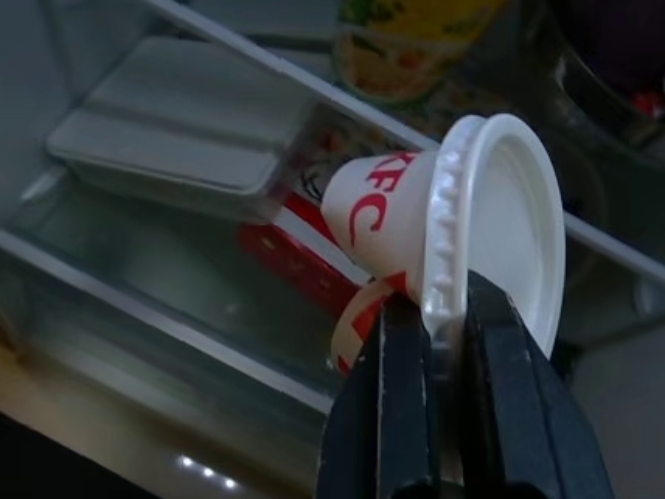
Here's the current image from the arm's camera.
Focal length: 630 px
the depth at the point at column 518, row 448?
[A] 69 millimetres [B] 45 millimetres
A
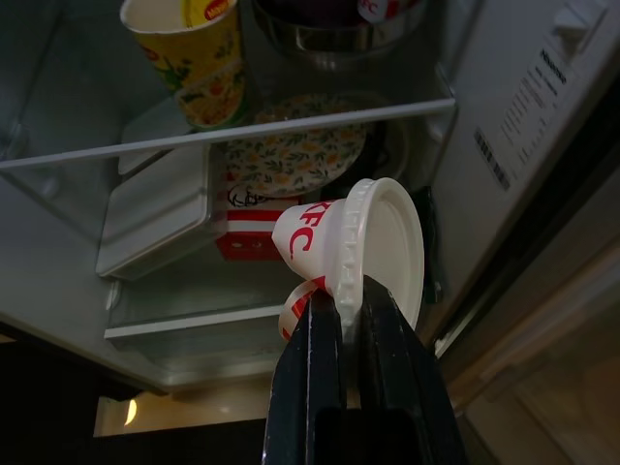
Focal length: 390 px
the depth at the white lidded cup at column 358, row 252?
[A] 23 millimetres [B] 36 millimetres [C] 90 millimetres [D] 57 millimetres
C
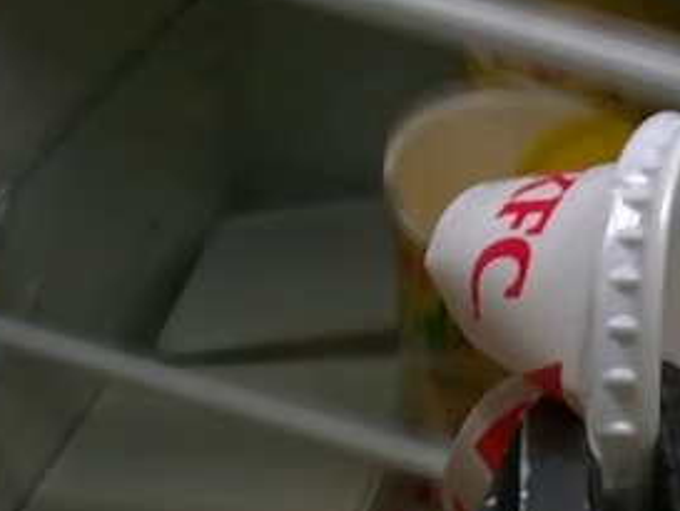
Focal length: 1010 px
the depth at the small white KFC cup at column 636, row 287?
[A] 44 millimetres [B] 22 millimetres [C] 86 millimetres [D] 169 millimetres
C
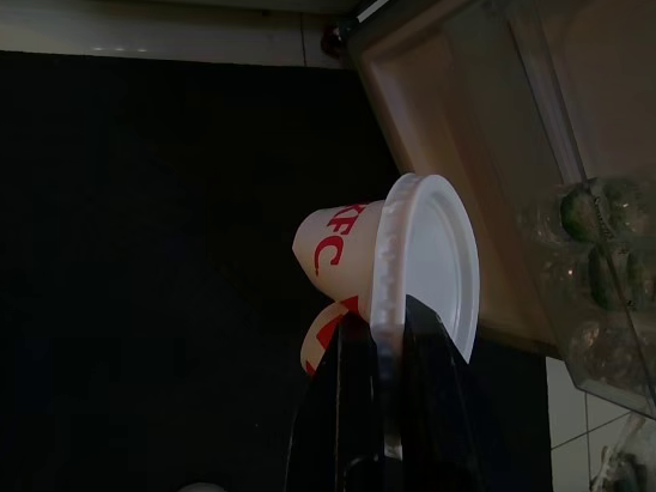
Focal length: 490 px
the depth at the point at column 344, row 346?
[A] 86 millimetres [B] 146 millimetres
A
